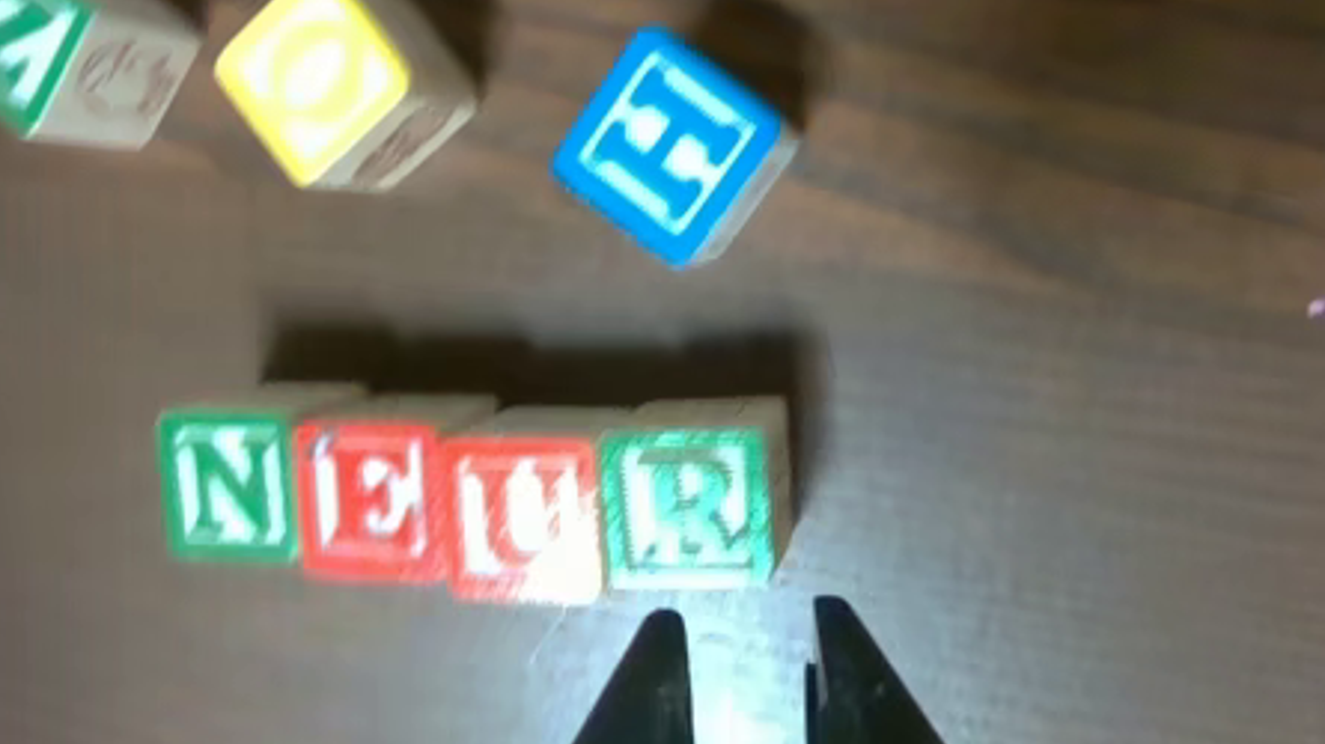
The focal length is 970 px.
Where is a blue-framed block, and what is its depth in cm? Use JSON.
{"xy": [677, 135], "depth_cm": 16.3}
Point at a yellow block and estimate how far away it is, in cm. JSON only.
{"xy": [311, 72], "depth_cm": 17.5}
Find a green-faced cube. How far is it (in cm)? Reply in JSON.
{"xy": [61, 43], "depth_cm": 18.4}
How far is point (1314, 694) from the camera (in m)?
0.183
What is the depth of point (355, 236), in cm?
21.0
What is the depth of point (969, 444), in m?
0.190
